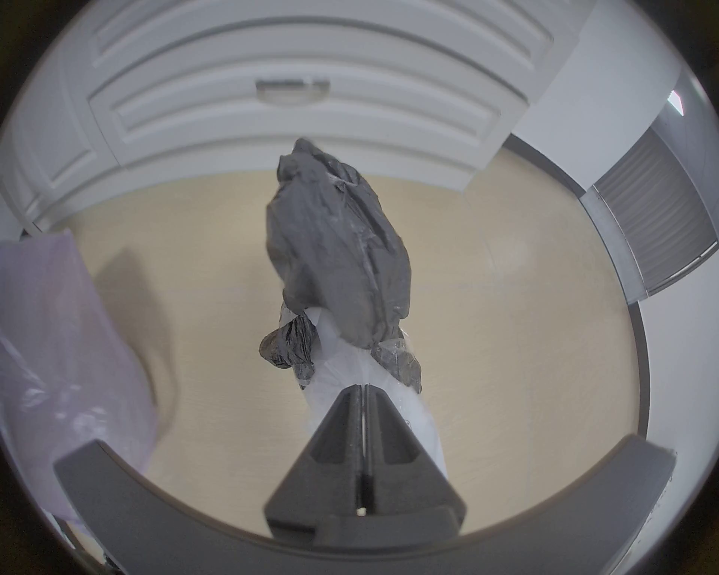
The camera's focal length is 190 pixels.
The estimated depth of point (402, 113) from the camera is 0.245 metres.
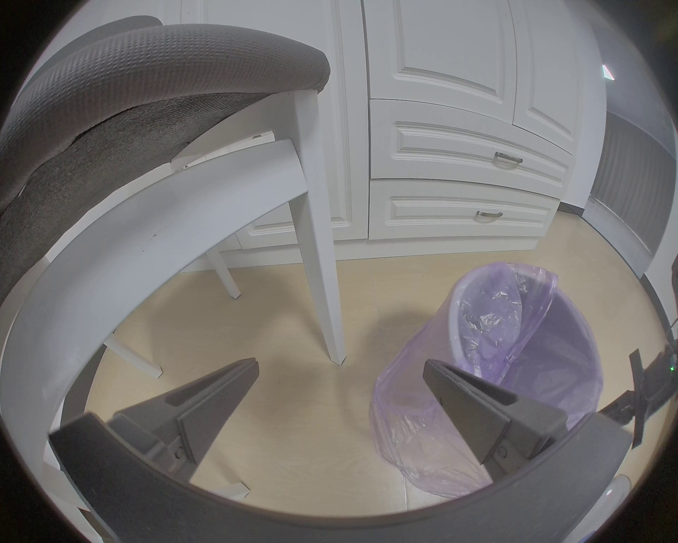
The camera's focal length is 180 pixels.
The estimated depth of point (382, 249) from the camera is 0.576 metres.
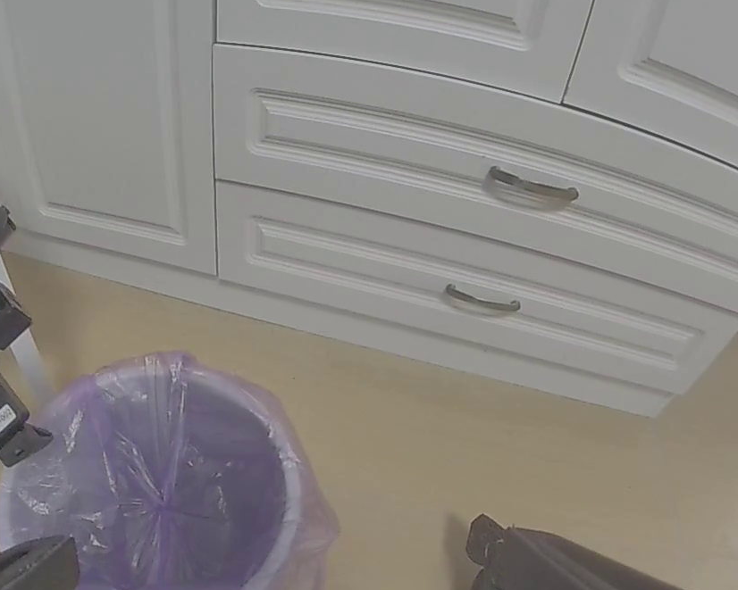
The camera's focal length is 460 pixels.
The estimated depth of point (109, 588) from the camera is 0.238 metres.
